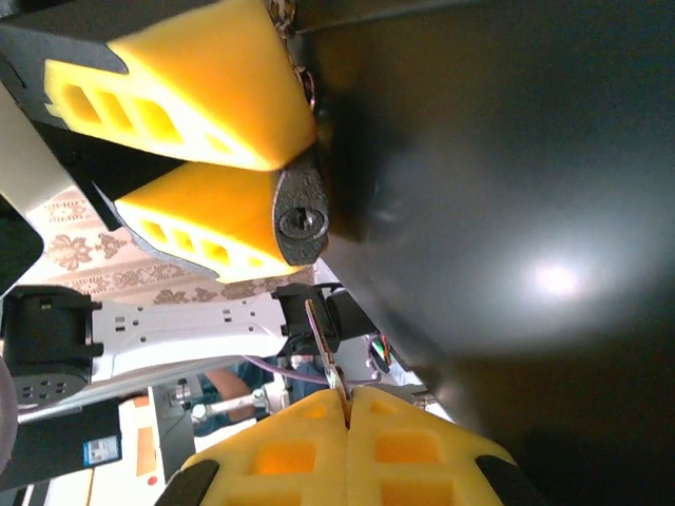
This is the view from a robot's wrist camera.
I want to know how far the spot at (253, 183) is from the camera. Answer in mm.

Looks like 125 mm.

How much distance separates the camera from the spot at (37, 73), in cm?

Roughly 9.4 cm from the viewpoint.

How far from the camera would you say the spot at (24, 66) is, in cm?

9.4 cm from the camera.

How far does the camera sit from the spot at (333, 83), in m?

I'd say 0.098 m.

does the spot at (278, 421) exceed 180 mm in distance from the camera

No.

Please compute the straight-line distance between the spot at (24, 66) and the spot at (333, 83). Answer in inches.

Looks like 2.8 in.

